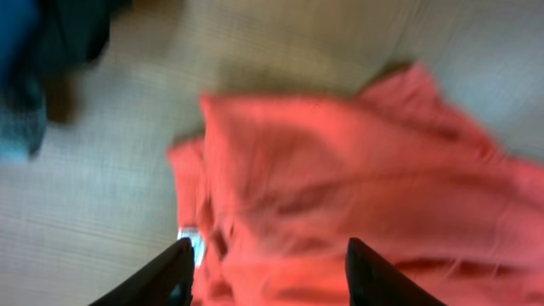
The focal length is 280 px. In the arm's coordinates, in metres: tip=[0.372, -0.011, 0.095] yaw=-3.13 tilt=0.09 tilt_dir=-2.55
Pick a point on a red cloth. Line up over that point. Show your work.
Red cloth: at (312, 171)
Where the gripper would land: (260, 142)
Gap right in the image ≈ 0.038 m
Gap up in the image ≈ -0.022 m
Image right, in the arm's axes = (cos(yaw), sin(yaw)) = (cos(-3.13), sin(-3.13)) = (-1.000, -0.012)
Image up, in the arm's axes = (-sin(yaw), cos(yaw)) = (0.012, -1.000)
Move = gap right × image right + gap up × image up = 0.038 × (-1.000, -0.012) + (-0.022) × (0.012, -1.000) = (-0.038, 0.022) m
Goal = tip + move = (0.372, -0.011) + (-0.038, 0.022) = (0.334, 0.011) m
Distance to move = √((-0.038)² + 0.022²) = 0.044 m
Lined up already (within 0.02 m)? 0.044 ≥ 0.02, so no
